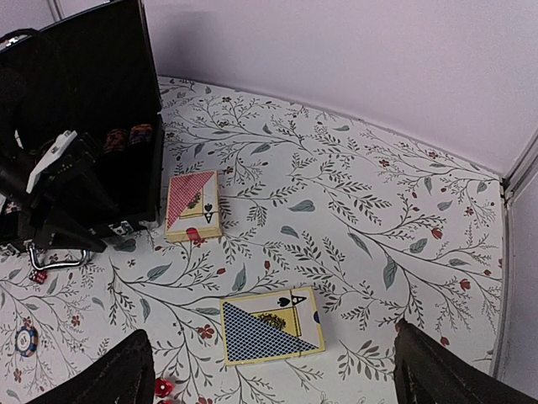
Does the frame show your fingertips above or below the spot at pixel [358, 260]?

below

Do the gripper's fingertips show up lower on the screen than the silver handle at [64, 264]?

yes

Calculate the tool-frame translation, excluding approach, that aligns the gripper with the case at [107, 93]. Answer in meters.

left 0.238 meters, up 0.079 meters

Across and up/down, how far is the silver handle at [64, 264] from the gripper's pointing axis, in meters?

left 0.270 meters, down 0.117 meters

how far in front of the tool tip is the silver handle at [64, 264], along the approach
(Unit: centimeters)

17.6 centimeters

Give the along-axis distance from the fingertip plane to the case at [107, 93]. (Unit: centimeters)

32.4 centimeters

